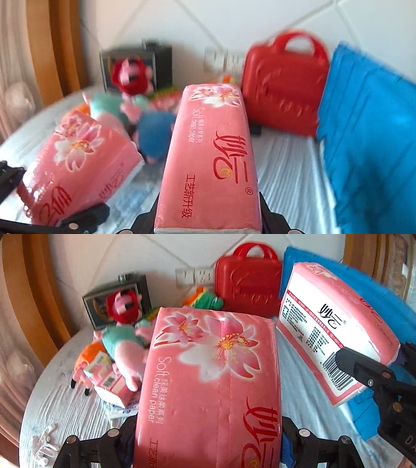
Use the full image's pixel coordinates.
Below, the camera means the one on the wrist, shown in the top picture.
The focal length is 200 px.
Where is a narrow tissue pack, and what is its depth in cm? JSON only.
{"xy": [211, 156], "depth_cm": 9.9}
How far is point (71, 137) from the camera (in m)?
0.134
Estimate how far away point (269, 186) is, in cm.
40.6
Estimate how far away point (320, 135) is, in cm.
41.7
